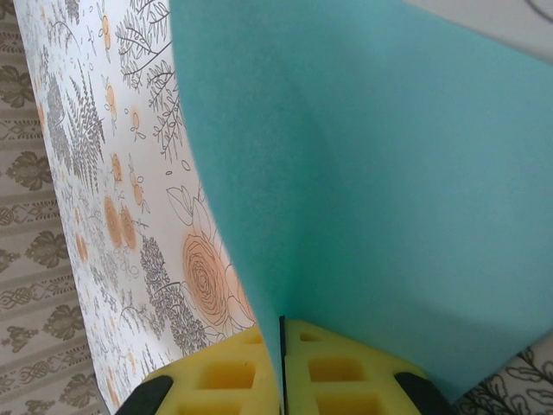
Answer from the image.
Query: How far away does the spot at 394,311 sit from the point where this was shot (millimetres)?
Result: roughly 66 millimetres
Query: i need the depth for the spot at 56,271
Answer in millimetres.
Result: roughly 615 millimetres
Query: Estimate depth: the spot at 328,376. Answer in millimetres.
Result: roughly 71 millimetres
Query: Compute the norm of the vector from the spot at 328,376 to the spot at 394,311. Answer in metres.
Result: roughly 0.020 metres
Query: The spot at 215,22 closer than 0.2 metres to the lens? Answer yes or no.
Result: yes
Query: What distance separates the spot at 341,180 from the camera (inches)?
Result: roughly 2.8 inches
